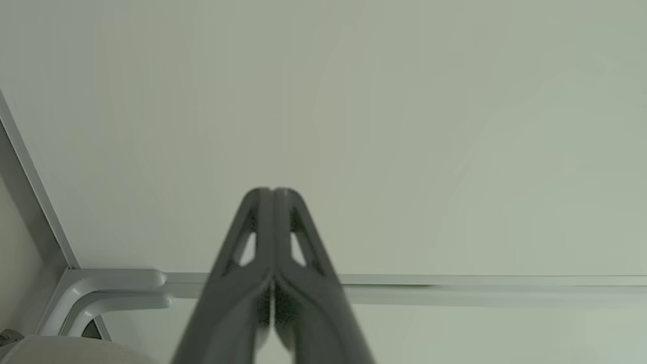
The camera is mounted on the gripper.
Can you tell how far the pale wall at [416, 33] is from the camera? No need to be exact. Tell me briefly. The depth is 585 mm.
What depth does the camera see pixel [106, 74] at? No need to be exact. Tell me briefly. Roughly 606 mm from the viewpoint.
From where this photo was taken, how far away is pixel [192, 215]? No need to be exact. Tell me briefly. I'd estimate 769 mm.
